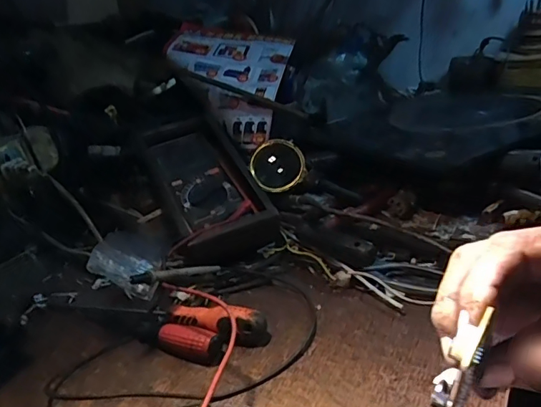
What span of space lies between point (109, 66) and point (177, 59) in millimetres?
108

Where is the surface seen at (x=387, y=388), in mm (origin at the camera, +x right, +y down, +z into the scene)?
(90, 142, 365)

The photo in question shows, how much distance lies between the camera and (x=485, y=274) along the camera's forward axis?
20.5 centimetres

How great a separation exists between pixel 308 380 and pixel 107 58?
0.65 meters

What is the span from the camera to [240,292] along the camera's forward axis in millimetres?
493

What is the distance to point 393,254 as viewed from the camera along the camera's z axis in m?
0.52

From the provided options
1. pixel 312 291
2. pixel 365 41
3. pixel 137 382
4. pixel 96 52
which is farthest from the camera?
pixel 365 41

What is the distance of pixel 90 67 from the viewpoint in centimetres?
77.7

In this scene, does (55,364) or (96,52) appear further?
(96,52)

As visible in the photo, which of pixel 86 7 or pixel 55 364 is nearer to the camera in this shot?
pixel 55 364

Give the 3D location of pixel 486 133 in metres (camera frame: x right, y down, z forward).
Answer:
(0.265, -0.085, 0.581)

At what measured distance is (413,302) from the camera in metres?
0.46

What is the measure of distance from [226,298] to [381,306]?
15.4 centimetres

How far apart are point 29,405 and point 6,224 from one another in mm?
283

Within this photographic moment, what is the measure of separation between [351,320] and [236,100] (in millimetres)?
417

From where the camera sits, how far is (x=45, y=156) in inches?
23.43

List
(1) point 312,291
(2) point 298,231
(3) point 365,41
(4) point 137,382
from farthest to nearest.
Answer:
(3) point 365,41 → (2) point 298,231 → (1) point 312,291 → (4) point 137,382

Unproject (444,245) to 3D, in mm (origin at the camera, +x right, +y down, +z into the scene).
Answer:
(182, 44, 496)

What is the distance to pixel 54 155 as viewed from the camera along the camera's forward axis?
23.81 inches

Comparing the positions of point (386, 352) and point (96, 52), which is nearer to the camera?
point (386, 352)

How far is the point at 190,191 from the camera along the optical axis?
570mm

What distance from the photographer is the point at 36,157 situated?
0.59 meters

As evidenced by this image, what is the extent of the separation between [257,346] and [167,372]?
0.254 ft
